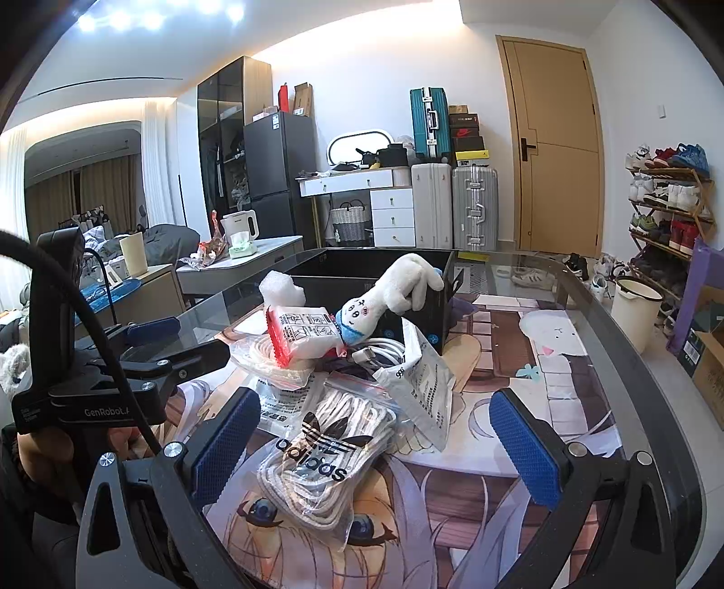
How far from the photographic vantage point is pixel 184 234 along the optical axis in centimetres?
168.9

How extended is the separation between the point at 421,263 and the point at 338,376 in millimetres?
111

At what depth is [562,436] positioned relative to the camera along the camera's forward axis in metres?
0.152

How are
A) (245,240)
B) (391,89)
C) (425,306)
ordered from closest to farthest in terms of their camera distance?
(425,306)
(245,240)
(391,89)

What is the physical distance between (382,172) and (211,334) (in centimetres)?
199.3

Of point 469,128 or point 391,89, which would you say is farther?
point 391,89

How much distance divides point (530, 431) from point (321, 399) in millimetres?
153

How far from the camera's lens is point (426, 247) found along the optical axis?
6.970ft

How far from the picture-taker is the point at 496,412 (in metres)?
0.100

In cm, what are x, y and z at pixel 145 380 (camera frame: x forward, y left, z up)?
(10.4, 12.0, -3.4)

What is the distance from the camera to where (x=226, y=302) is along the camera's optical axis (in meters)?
0.452

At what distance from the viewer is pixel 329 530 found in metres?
0.108

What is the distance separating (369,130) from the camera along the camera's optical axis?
2.187 meters

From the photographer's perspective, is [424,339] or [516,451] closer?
[516,451]

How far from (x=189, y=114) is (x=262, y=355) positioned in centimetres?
375.3

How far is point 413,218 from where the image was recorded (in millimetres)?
2069

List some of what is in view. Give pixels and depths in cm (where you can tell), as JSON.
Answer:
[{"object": "red-edged zip bag", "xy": [303, 335], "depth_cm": 19.9}, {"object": "open black box", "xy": [362, 281], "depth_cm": 25.5}, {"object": "anime-print mat", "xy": [520, 362], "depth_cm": 23.7}, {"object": "white plush toy", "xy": [388, 295], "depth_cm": 21.6}, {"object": "white cable", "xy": [380, 354]}]

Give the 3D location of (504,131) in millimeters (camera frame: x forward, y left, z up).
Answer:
(1847, -1126, 1596)
